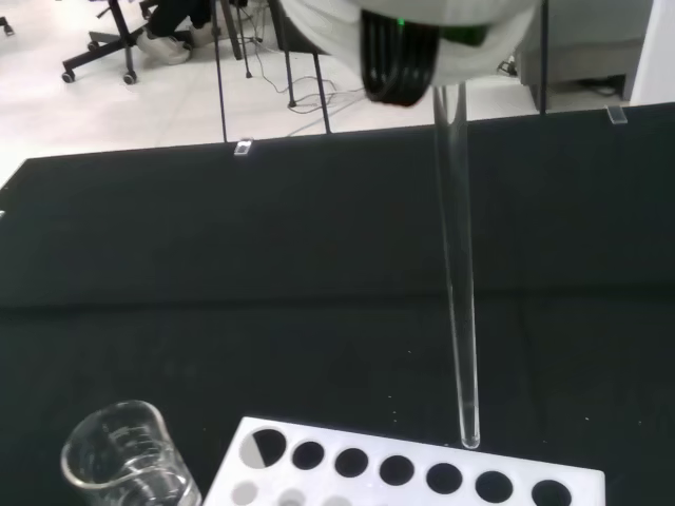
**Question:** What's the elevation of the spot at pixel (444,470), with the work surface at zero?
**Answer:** It's 79 mm up.

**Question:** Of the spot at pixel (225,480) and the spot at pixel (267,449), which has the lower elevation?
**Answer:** The spot at pixel (267,449) is lower.

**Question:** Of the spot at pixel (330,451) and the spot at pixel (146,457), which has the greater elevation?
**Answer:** It's the spot at pixel (330,451).

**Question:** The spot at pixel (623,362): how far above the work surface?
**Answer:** It's 0 mm up.

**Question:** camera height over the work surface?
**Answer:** It's 437 mm up.

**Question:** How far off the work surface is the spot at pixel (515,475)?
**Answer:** It's 88 mm up.

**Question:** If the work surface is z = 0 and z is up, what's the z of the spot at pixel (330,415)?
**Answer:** Its height is 0 mm.

